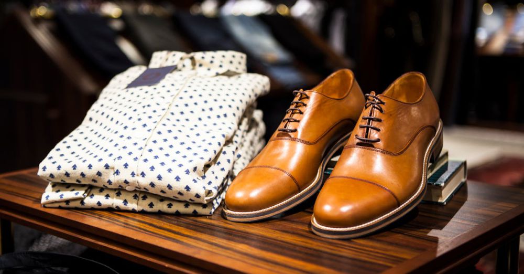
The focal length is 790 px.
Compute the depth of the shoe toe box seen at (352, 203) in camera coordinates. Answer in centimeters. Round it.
98 centimeters
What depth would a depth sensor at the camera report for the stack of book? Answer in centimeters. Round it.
115 centimeters
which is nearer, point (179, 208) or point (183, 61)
point (179, 208)
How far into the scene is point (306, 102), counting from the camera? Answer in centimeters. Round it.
112 centimeters
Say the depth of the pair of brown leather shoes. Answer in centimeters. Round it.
103 centimeters
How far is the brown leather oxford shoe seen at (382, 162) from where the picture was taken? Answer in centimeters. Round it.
103 centimeters
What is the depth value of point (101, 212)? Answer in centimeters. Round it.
110 centimeters
